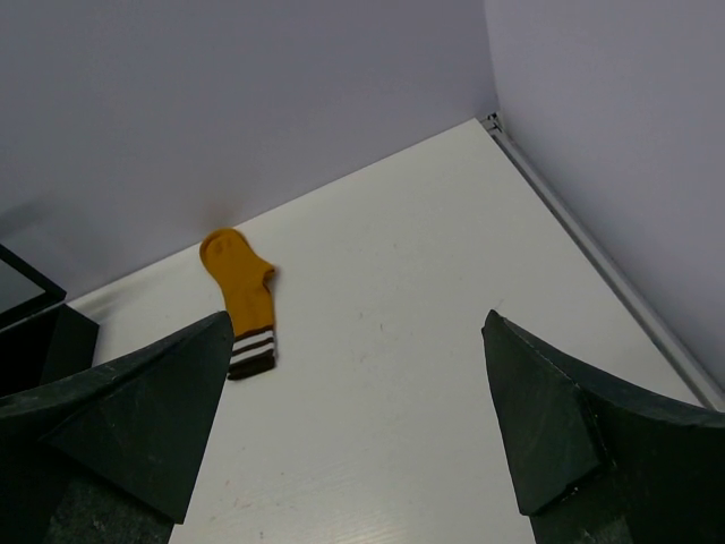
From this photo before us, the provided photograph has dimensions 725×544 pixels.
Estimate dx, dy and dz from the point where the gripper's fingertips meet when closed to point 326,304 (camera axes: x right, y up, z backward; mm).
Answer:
(-58, -31, -485)

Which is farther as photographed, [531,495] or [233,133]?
[233,133]

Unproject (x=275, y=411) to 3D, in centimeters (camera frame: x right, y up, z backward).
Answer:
(-12.1, -17.9, -56.0)

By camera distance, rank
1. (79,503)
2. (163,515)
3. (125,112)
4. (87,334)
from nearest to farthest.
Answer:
(79,503), (163,515), (125,112), (87,334)

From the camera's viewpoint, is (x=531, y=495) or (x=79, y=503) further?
(x=531, y=495)

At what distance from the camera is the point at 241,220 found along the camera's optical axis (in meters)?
0.813

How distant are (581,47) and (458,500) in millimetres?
469

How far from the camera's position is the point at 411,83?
2.309 ft

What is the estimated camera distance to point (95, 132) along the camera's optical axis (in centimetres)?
64.3

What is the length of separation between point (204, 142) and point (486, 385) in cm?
54.6

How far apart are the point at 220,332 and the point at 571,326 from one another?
0.454m

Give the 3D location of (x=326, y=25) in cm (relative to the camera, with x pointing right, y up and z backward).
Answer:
(-6.2, 33.9, -61.5)

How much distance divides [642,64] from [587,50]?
0.278ft

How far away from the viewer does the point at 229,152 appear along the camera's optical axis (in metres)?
0.714

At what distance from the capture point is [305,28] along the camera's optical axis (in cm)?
61.2

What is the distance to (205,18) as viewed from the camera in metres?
0.574

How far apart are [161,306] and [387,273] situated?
0.401 m

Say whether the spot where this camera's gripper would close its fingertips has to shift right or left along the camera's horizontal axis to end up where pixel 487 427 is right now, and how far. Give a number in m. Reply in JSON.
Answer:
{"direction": "right", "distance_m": 0.127}

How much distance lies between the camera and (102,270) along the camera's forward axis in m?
0.818

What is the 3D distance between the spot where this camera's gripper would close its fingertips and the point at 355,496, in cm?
39.0

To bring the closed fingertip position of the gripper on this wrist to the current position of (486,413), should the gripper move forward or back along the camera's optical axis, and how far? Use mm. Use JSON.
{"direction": "forward", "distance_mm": 325}

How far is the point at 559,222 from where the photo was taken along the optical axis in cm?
61.0

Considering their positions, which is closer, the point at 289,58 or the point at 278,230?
the point at 289,58

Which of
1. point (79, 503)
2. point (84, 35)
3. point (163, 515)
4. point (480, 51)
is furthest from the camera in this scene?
point (480, 51)

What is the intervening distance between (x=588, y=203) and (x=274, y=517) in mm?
536

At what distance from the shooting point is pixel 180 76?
2.024ft

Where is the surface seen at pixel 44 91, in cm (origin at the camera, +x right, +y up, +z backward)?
(-43.8, 23.9, -59.0)
